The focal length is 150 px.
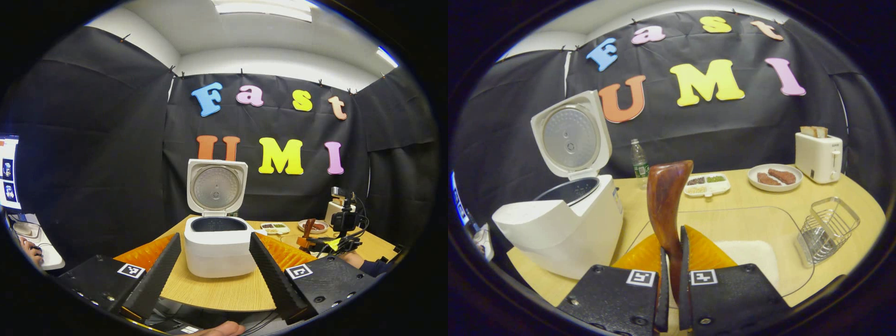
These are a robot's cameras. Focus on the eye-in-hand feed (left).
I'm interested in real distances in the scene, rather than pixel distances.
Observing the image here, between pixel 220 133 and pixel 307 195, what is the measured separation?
0.873m

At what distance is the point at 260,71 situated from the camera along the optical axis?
1122 millimetres

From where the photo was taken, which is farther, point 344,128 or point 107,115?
point 344,128

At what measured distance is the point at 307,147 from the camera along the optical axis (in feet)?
3.433

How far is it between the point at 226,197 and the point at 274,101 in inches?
39.72

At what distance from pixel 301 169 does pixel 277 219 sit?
465 mm

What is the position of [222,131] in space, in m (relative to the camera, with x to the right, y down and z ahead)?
(-0.009, -0.322, 1.120)

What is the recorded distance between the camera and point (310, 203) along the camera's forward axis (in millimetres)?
998

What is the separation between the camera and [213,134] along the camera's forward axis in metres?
1.121

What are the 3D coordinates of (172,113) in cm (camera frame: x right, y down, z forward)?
(-42.5, -50.9, 109.6)

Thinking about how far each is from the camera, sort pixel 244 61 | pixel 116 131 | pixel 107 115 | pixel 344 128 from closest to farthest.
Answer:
pixel 107 115 → pixel 116 131 → pixel 344 128 → pixel 244 61

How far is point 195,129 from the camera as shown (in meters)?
1.123

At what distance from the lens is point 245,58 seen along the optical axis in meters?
1.331

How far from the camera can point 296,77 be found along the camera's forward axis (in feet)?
3.601

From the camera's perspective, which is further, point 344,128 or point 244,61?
point 244,61

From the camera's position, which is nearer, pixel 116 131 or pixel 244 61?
pixel 116 131

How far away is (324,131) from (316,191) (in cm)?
57.2

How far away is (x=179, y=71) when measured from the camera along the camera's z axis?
1143mm

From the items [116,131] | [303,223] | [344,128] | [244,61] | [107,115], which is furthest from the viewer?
[244,61]

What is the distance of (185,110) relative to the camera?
3.670 feet

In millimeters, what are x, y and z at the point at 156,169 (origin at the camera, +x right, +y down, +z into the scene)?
(-498, 8, 1020)

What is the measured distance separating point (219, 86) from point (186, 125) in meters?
0.500

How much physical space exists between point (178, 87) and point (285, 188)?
1329 mm
